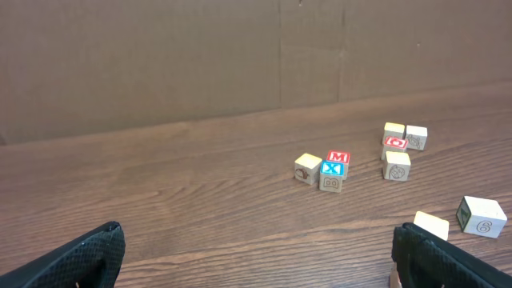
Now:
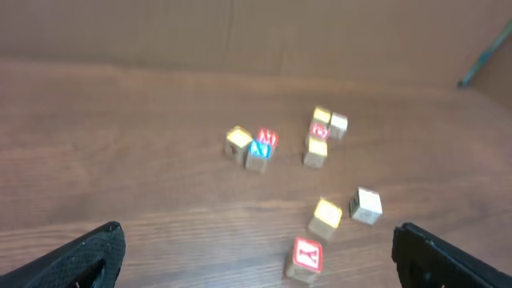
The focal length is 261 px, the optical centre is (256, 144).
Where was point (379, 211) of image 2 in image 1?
[503, 221]
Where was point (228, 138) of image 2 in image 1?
[296, 162]
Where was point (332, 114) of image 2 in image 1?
[406, 124]
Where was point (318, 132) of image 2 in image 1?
[393, 143]
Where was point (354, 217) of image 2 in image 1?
[468, 230]
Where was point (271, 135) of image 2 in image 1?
[342, 153]
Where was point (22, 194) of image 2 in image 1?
hidden
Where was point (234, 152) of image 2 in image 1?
[305, 175]
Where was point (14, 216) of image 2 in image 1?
hidden
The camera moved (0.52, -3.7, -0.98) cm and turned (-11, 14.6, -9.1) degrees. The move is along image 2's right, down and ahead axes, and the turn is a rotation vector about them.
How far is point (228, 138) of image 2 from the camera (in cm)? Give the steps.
In image 1: (296, 162)
Lens distortion: small
Without the rotation = (296, 162) rotated by (11, -14.6, 9.1) degrees = (230, 112)
Shift in y = 112 - 138 = -26 px
Pixels from centre = 112 - 144 = -32 px
Depth = (focal length × move down - pixels from centre × move ahead) / shift = (261 × (-3.7) - (-32) × (-0.98)) / (-26) = (-965.7 - 31.36) / (-26) = -997.06 / (-26) = 38.3 cm
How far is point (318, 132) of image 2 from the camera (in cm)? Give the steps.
In image 1: (393, 143)
Lens distortion: small
Without the rotation = (393, 143) rotated by (11, -14.6, 9.1) degrees = (320, 110)
Shift in y = 110 - 132 = -22 px
Pixels from centre = 110 - 144 = -34 px
Depth = (focal length × move down - pixels from centre × move ahead) / shift = (261 × (-3.7) - (-34) × (-0.98)) / (-22) = (-965.7 - 33.32) / (-22) = -999.02 / (-22) = 45.4 cm
